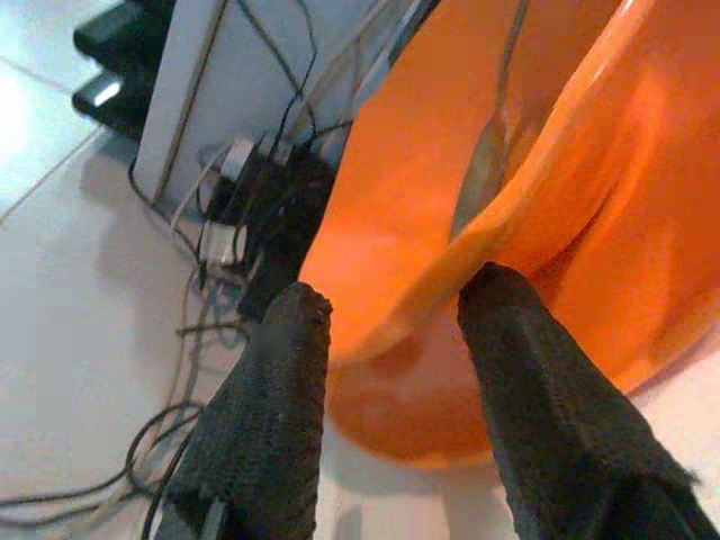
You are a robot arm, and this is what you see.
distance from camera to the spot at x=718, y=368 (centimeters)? The depth is 10.0 centimeters.
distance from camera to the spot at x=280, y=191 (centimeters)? The depth is 49.6 centimeters.
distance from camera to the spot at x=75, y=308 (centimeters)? The depth is 52.0 centimeters.
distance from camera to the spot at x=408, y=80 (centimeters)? The depth is 24.7 centimeters.
